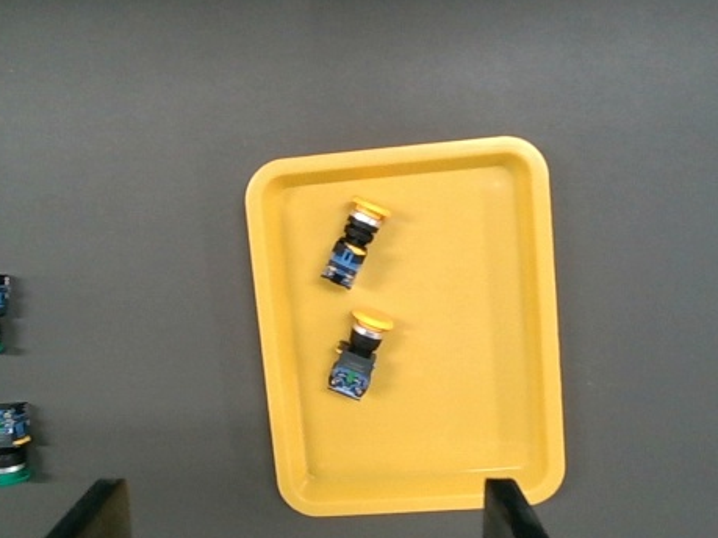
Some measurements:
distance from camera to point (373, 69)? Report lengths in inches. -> 22 in
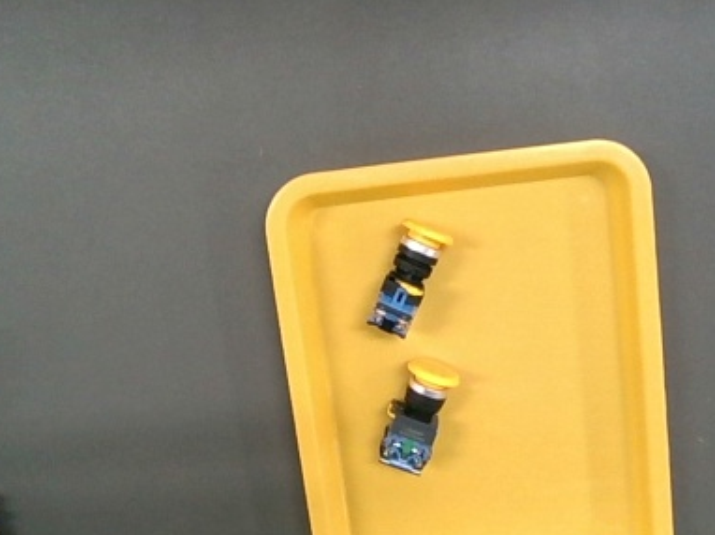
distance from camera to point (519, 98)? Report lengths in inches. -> 20 in
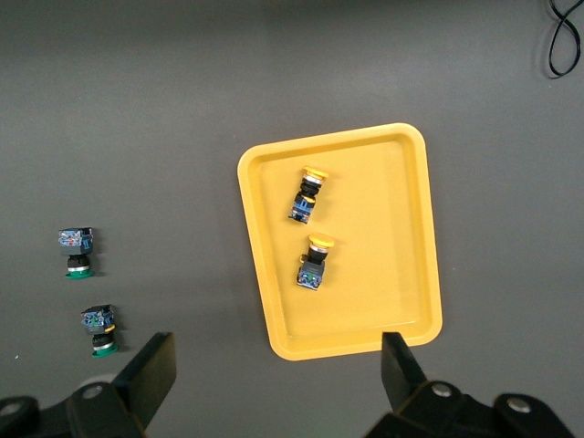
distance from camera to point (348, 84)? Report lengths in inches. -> 20 in
